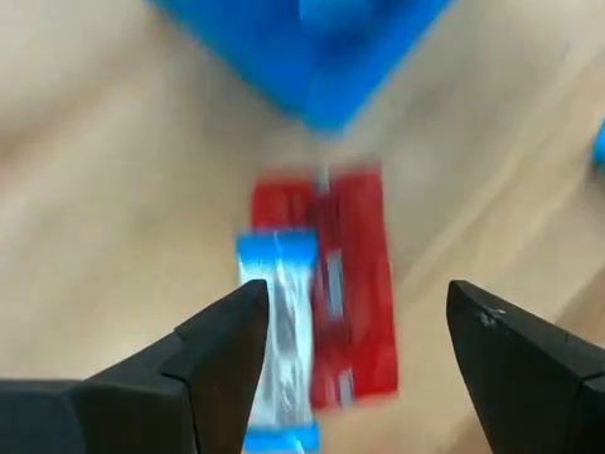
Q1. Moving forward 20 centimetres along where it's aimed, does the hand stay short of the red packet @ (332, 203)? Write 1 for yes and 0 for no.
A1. 0

